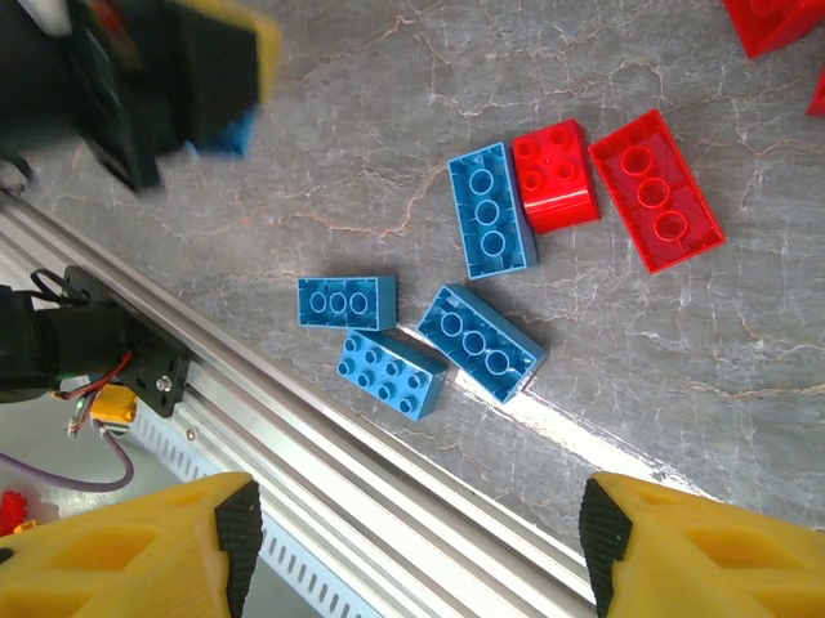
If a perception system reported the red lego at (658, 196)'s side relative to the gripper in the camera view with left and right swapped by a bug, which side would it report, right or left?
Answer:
left
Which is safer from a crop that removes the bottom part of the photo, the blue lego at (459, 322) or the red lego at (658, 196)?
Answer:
the red lego
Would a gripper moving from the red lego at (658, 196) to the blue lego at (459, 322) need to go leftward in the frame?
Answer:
yes
